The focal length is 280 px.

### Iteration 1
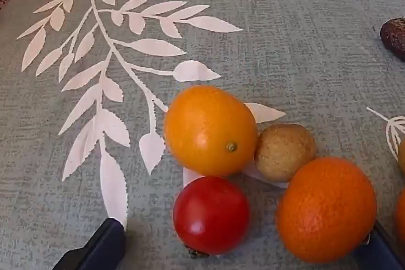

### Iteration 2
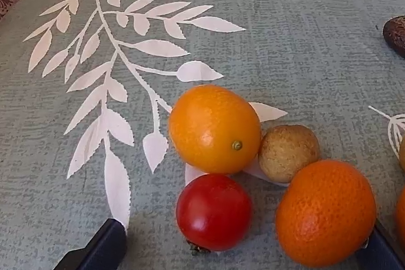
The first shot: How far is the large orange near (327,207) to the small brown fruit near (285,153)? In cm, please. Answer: 3
